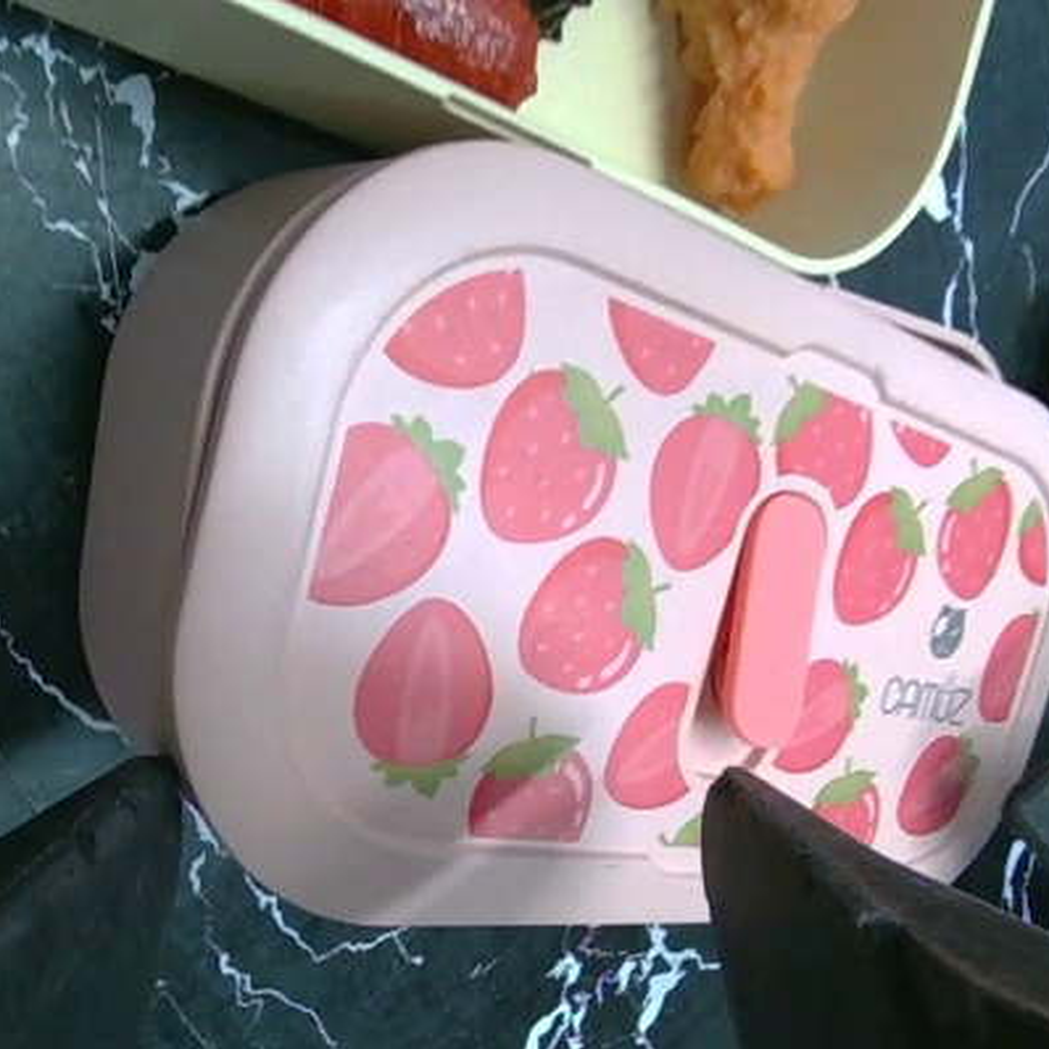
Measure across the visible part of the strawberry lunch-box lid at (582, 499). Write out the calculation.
Real span ~ 10.6 cm
Endpoints: (582, 167), (582, 921)
Span in pixels = 921 - 167 = 754 px
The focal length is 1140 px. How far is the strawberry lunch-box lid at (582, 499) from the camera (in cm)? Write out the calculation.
Depth = focal length * real span / span in pixels = 1140 * 10.6 / 754 = 16.0 cm
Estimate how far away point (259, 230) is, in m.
0.133
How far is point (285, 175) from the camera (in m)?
0.163
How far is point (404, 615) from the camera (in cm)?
14.2
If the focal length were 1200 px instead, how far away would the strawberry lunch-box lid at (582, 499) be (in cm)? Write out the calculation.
Depth = focal length * real span / span in pixels = 1200 * 10.6 / 754 = 16.9 cm
